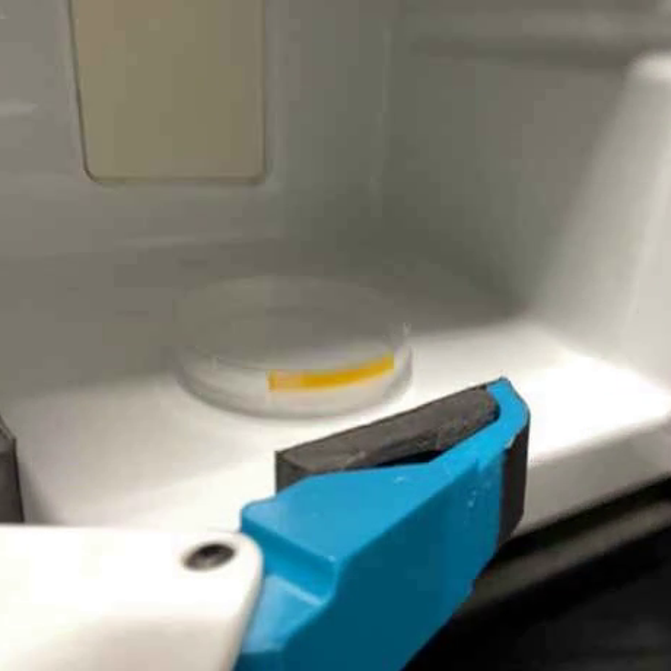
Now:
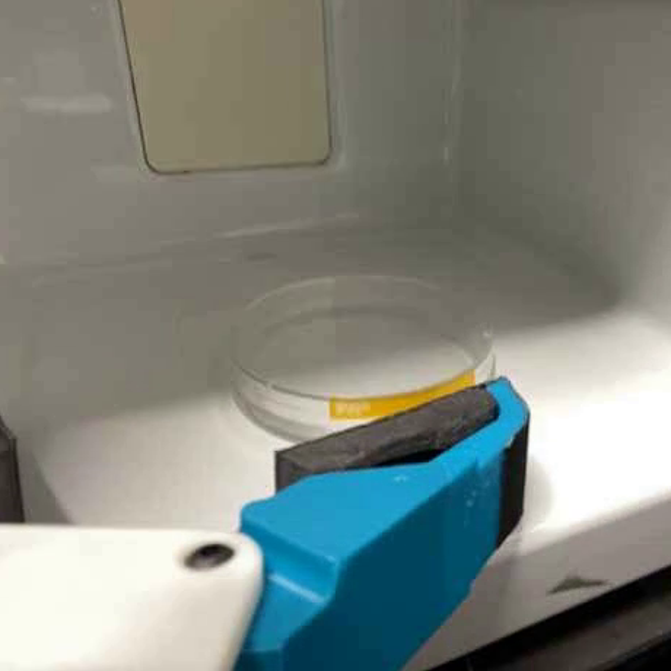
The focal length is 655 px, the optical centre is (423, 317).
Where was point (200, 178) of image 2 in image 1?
[137, 188]
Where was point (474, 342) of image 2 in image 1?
[393, 337]
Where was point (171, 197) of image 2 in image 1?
[107, 204]
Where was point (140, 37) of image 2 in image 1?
[87, 54]
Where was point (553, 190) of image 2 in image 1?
[464, 214]
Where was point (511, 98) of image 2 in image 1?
[428, 132]
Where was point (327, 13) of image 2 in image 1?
[264, 45]
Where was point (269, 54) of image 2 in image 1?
[208, 78]
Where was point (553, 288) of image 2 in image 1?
[463, 299]
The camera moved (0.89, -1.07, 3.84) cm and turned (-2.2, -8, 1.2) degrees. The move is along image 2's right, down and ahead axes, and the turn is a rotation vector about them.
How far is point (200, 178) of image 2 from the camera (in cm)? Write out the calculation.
Match in image 1: (137, 188)
Lens distortion: small
Without the rotation = (137, 188) rotated by (2.2, 8, -1.2) degrees = (236, 174)
Disparity in x = 236 − 200 = 36 px
Pixels from centre = 236 − 423 = -187 px
Depth = (focal length × move right − pixels from centre × move ahead) / disparity = (655 × 0.89 − (-187) × 3.84) / 36 = (582.95 − (-718.08)) / 36 = 1301.03 / 36 = 36.1 cm
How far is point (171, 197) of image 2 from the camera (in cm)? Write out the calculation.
Match in image 1: (107, 204)
Lens distortion: small
Without the rotation = (107, 204) rotated by (2.2, 8, -1.2) degrees = (209, 190)
Disparity in x = 209 − 171 = 38 px
Pixels from centre = 209 − 423 = -214 px
Depth = (focal length × move right − pixels from centre × move ahead) / disparity = (655 × 0.89 − (-214) × 3.84) / 38 = (582.95 − (-821.76)) / 38 = 1404.71 / 38 = 37.0 cm
